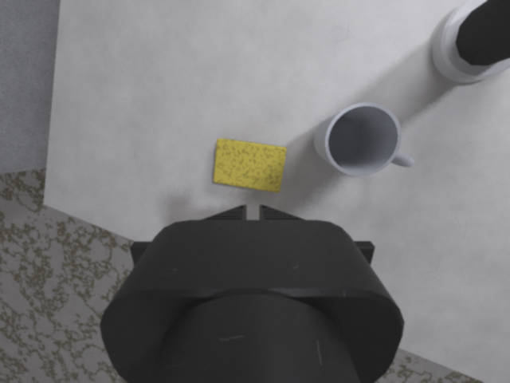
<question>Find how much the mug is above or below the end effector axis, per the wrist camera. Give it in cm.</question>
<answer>Up 1.9 cm.</answer>
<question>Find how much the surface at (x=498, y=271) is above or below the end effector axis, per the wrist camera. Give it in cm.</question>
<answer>Down 15.6 cm.</answer>
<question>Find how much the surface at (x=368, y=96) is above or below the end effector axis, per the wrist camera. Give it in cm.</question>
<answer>Up 7.3 cm.</answer>
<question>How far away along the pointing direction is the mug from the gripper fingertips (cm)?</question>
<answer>About 16.8 cm.</answer>
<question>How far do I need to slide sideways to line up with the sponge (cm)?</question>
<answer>Left 0.4 cm.</answer>
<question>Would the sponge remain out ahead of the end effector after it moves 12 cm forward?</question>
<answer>Yes.</answer>
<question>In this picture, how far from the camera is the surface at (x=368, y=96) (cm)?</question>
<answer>About 30.3 cm.</answer>
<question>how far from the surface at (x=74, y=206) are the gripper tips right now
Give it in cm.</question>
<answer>About 40.9 cm.</answer>
